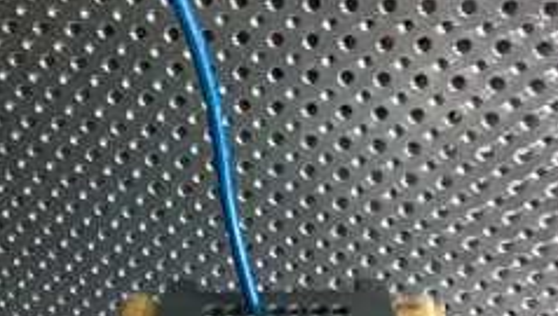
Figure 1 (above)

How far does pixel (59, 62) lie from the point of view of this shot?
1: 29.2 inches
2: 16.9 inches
2
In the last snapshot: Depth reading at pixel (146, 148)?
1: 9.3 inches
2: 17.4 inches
2
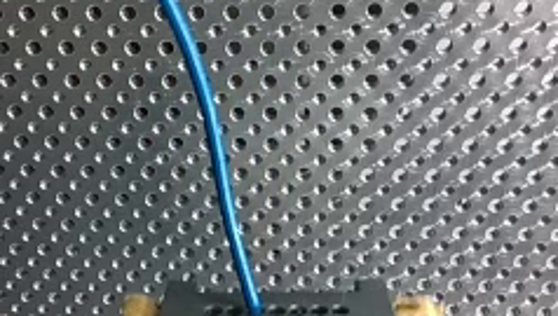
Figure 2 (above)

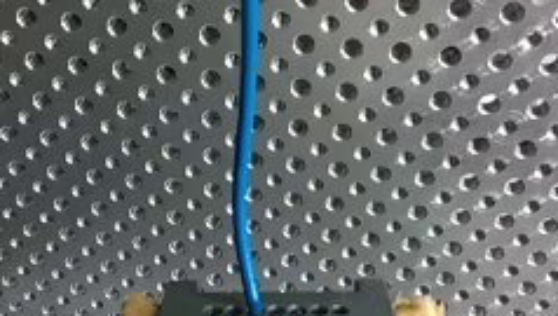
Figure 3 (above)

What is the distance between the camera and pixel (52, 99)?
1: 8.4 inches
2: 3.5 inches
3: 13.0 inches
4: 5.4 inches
3
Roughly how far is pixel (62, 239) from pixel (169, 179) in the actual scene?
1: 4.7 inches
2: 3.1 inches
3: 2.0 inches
2
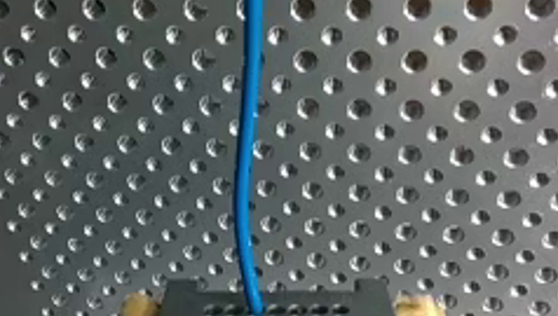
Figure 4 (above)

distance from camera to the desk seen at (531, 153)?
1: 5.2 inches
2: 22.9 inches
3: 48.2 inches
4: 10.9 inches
4
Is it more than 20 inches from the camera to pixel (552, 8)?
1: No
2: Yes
1
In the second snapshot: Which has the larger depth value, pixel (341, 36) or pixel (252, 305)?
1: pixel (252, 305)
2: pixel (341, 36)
2
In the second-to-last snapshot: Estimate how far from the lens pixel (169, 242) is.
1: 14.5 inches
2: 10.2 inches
1
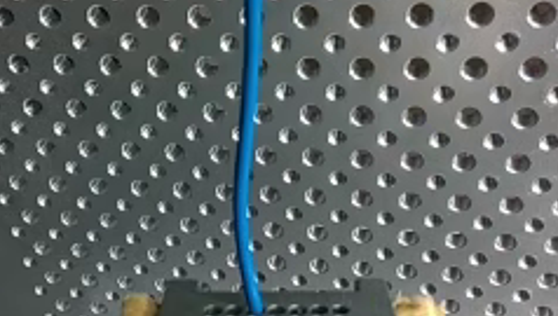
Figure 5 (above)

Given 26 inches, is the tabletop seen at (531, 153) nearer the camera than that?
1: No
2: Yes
2
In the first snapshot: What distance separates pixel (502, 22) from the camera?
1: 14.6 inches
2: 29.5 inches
1
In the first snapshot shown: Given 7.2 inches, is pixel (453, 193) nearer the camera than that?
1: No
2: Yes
1
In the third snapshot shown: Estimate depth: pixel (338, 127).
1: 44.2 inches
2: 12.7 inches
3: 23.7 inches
2
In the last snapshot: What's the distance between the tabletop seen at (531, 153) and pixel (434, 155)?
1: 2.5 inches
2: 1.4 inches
2
